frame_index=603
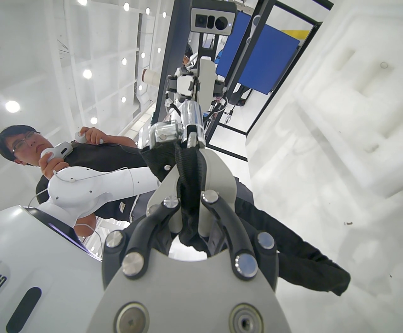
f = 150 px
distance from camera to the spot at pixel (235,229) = 7 centimetres.
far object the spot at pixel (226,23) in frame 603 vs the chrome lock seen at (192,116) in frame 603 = The spot at pixel (226,23) in frame 603.
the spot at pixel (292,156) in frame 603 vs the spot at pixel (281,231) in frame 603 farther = The spot at pixel (292,156) in frame 603.
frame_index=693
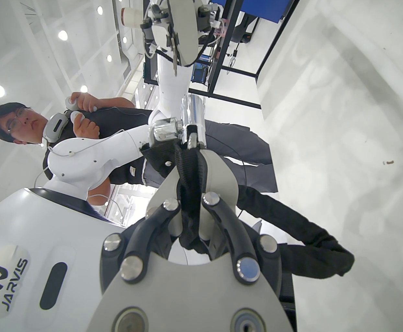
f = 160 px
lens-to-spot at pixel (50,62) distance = 288 centimetres.
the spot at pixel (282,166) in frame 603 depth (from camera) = 39 centimetres.
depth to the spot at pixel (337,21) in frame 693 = 22 centimetres.
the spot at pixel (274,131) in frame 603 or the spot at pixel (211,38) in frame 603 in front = The spot at pixel (211,38) in frame 603.
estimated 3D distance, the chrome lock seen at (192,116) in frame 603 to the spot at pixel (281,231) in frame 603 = 13 centimetres.
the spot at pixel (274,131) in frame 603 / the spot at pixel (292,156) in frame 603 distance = 14 centimetres.
